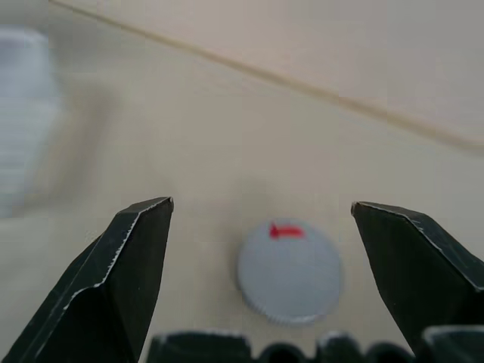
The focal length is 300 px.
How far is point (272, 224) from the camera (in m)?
0.168
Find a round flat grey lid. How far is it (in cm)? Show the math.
Location: (290, 271)
Endpoints: (290, 219), (290, 323)
Size in the image = 323 - 219 = 104 px
Real size ≈ 5.4 cm
Distance from the camera = focal length * real size / size in the image = 300 * 5.4 / 104 = 15.6 cm
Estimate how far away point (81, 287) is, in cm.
5.6
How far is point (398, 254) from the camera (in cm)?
7.6
